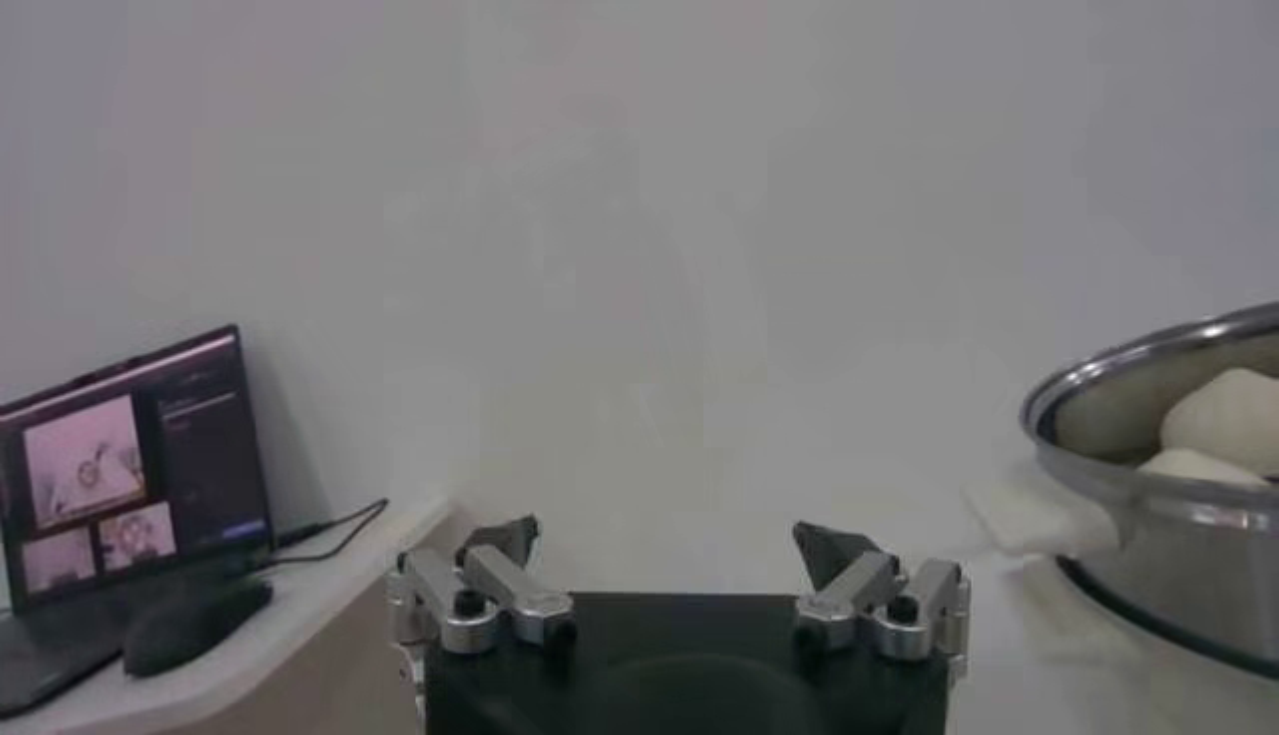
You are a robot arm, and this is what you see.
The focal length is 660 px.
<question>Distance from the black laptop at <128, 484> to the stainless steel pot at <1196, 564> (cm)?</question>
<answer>About 90.0 cm.</answer>
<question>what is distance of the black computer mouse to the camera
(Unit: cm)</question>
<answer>It's roughly 44.0 cm from the lens.</answer>
